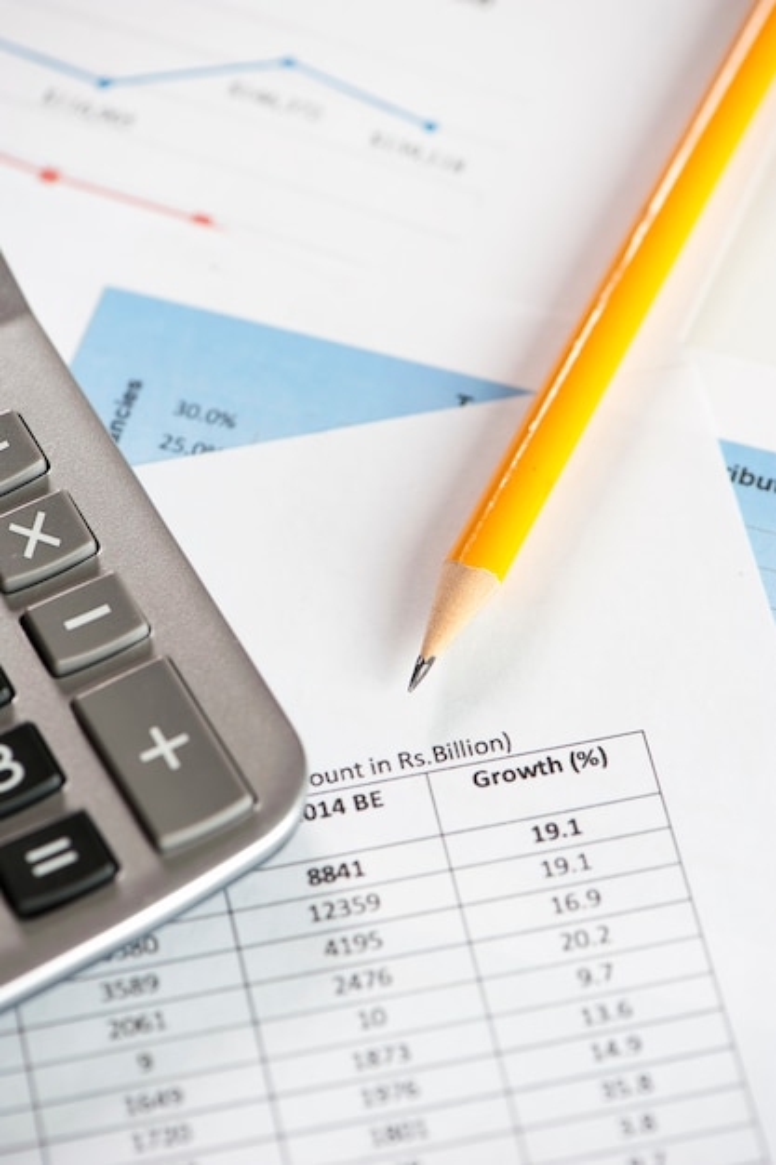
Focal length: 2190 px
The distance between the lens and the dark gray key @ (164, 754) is 24.1 centimeters.
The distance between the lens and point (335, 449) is 28.7 centimeters.
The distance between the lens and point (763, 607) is 27.3 centimeters.
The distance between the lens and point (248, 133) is 31.7 centimeters.
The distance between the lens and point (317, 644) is 27.0 centimeters.
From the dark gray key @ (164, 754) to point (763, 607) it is 8.0 centimeters.
